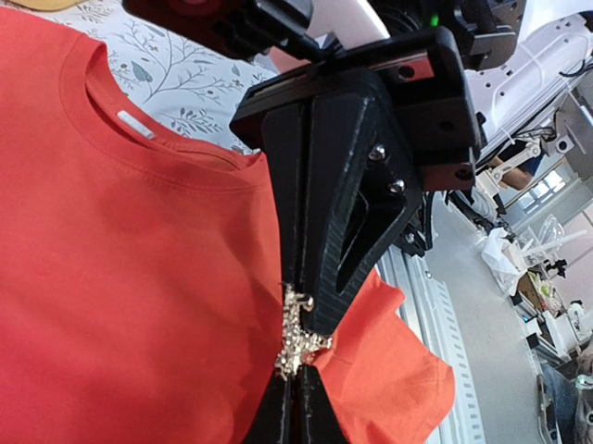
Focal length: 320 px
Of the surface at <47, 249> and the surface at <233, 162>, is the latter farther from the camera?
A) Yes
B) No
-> A
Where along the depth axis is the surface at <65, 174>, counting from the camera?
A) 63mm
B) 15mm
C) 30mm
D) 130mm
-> D
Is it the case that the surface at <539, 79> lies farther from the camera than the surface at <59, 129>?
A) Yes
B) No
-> A
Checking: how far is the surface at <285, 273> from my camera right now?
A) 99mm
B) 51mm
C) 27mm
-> A
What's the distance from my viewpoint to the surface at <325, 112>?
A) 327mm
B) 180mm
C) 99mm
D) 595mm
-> C
